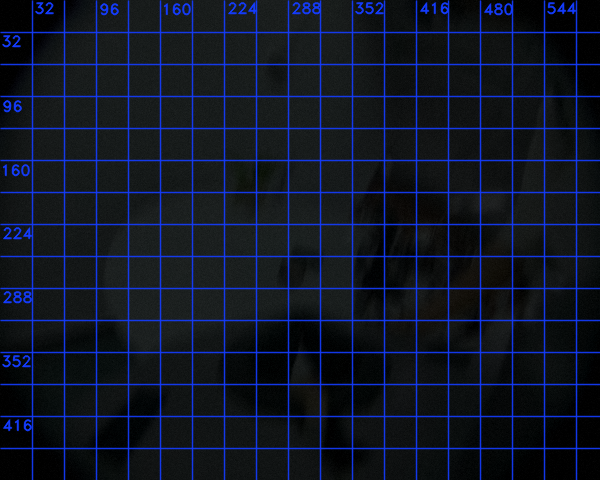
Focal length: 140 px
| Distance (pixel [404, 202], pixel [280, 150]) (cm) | 519 |
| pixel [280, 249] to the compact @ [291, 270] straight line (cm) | 8 |
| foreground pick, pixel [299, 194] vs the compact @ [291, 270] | compact @ [291, 270] |
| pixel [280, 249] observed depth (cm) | 32 |
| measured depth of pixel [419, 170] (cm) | 318 |
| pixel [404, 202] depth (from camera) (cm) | 412 |
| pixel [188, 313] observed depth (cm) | 14 |
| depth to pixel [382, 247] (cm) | 156 |
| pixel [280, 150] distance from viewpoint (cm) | 63 |
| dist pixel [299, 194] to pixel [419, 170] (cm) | 459 |
